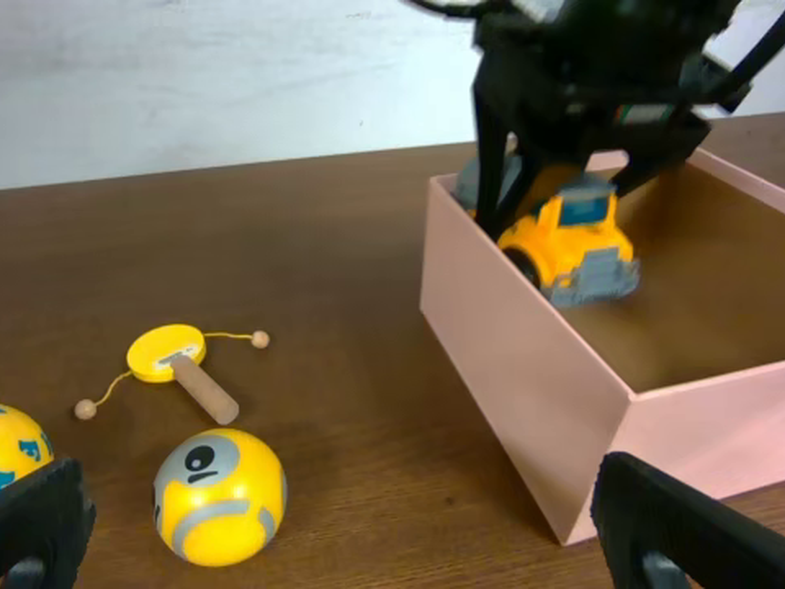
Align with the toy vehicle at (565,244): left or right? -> right
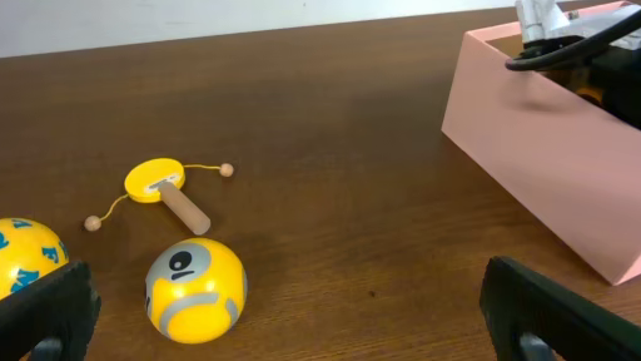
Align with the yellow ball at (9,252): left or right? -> left
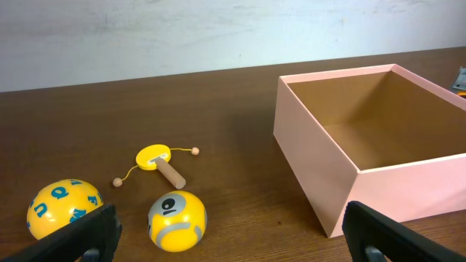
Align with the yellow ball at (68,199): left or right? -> left
